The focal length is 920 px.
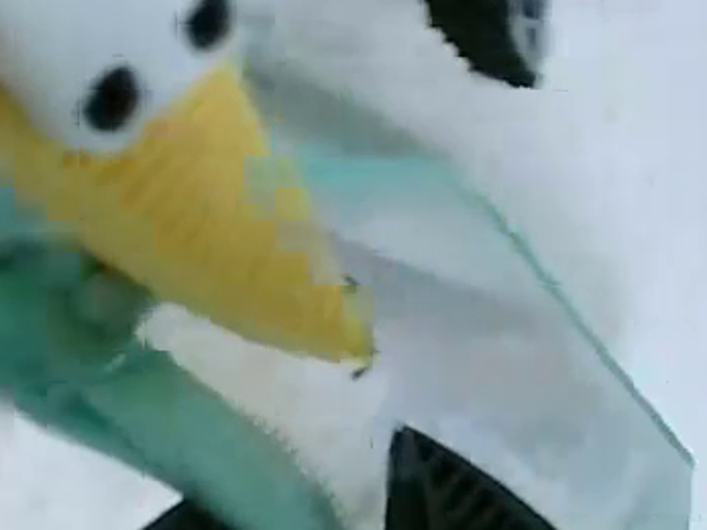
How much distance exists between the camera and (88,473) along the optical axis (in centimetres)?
26.8

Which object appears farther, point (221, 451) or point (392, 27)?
point (392, 27)

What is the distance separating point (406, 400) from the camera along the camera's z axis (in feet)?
1.007

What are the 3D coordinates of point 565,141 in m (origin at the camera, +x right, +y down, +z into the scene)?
(0.078, -0.045, 0.334)

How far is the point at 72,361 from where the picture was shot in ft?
0.467

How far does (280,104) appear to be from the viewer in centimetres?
28.2

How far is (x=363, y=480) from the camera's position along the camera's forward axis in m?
0.310

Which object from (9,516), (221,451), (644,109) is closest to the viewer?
(221,451)

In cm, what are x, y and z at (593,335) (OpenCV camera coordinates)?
(9.3, 2.7, 34.8)

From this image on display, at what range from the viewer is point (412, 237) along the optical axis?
29.7cm

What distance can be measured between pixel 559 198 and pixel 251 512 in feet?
0.799

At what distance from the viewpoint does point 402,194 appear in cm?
29.8

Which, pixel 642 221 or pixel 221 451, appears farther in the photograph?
pixel 642 221

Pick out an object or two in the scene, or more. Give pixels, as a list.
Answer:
- ribbed zip [141,388]

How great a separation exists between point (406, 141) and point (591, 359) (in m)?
0.114

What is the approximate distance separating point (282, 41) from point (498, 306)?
0.376 ft

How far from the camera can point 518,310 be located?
32.4cm

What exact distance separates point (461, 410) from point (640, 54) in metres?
0.151
